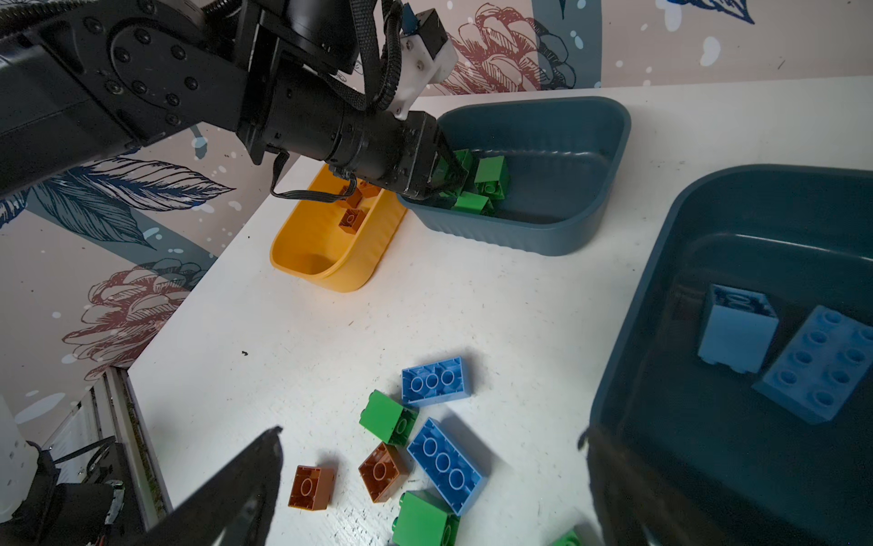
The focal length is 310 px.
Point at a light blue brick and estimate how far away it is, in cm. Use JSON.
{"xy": [741, 321], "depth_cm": 20.3}
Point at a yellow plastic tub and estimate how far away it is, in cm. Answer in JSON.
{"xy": [323, 255], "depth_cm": 49.2}
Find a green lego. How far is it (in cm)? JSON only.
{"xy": [389, 419], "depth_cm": 27.9}
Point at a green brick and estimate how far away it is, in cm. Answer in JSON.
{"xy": [492, 173], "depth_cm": 37.2}
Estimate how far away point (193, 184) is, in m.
0.639
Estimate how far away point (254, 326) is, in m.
0.479
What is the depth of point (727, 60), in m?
0.338
